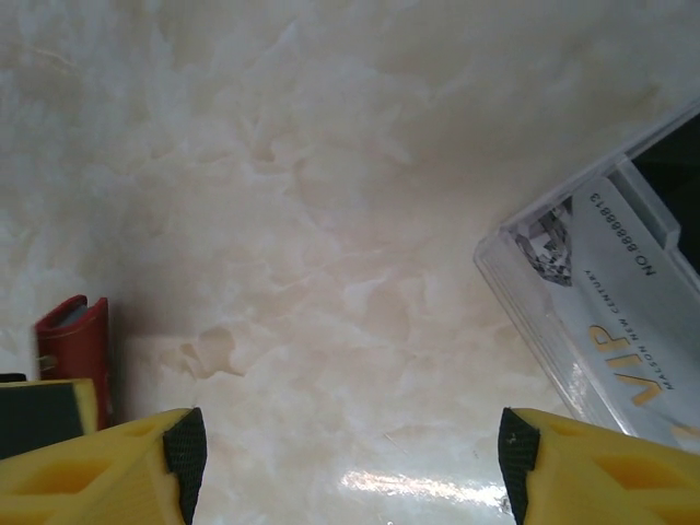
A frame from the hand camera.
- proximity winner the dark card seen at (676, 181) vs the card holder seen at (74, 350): The dark card.
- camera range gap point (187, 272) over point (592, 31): 9.1 cm.
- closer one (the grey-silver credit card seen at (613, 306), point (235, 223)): The grey-silver credit card seen at (613, 306).
